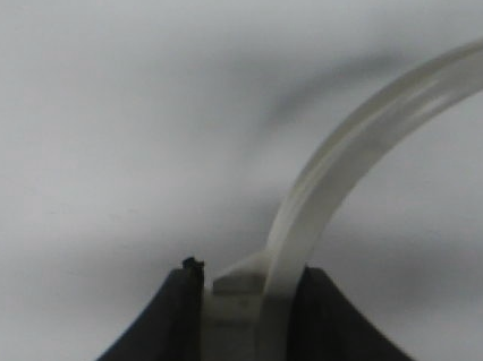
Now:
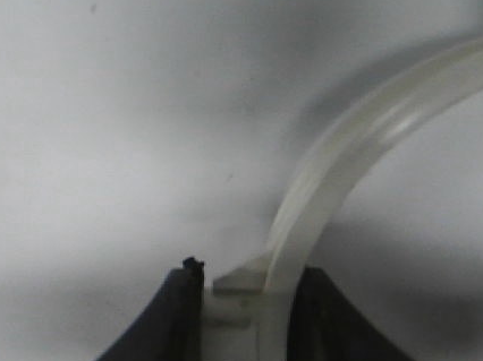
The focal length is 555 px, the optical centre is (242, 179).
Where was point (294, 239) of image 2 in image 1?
moved
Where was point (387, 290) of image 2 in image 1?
out of view
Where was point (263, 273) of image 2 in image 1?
moved
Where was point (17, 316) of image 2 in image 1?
out of view
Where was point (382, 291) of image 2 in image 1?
out of view
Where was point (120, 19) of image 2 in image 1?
out of view
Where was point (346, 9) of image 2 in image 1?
out of view
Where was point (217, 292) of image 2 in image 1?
on the gripper
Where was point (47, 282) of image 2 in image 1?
out of view
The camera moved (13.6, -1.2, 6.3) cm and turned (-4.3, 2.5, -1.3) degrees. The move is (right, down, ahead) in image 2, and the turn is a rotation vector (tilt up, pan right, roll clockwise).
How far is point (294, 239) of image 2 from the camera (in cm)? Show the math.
Same point in image 1: it moved, so can't triangulate
Estimated depth: about 11.6 cm
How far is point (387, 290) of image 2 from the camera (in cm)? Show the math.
Same point in image 1: out of view, so can't triangulate
Estimated depth: about 15.0 cm
